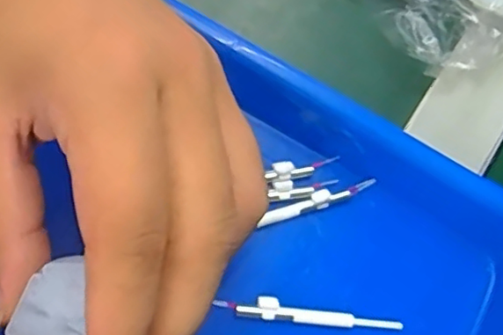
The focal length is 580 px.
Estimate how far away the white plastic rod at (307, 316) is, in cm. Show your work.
Edges: (214, 302), (403, 328)
True size ≈ 7.7 cm
Apparent size = √((403 - 214)² + (328 - 302)²) = 191 px
Depth = focal length · true size / apparent size = 580 · 7.7 / 191 = 23.4 cm
